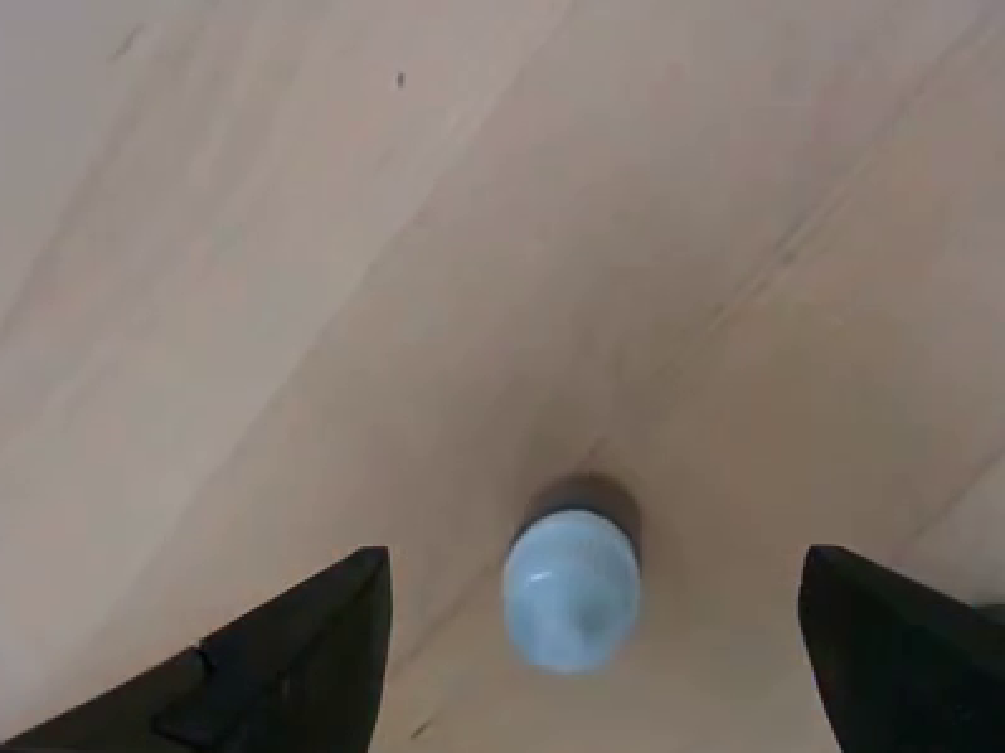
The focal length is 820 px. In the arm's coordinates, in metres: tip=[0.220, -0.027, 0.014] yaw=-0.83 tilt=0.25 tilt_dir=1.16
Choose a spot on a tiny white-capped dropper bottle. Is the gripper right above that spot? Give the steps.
Tiny white-capped dropper bottle: at (570, 593)
Where the gripper would land: (571, 584)
Offset right in the image ≈ 0.000 m
Offset up in the image ≈ -0.001 m
Image right, in the arm's axes = (cos(yaw), sin(yaw)) = (cos(-0.83), sin(-0.83)) = (0.675, -0.738)
Image up, in the arm's axes = (-sin(yaw), cos(yaw)) = (0.738, 0.675)
Move = offset right · image right + offset up · image up = 0.000 · (0.675, -0.738) + (-0.001) · (0.738, 0.675) = (-0.001, -0.001) m
New position = tip + move = (0.220, -0.027) + (-0.001, -0.001) = (0.219, -0.028) m
Length of the move = √((-0.001)² + (-0.001)²) = 0.001 m
Lined up (within 0.02 m)? 0.001 < 0.02, so yes
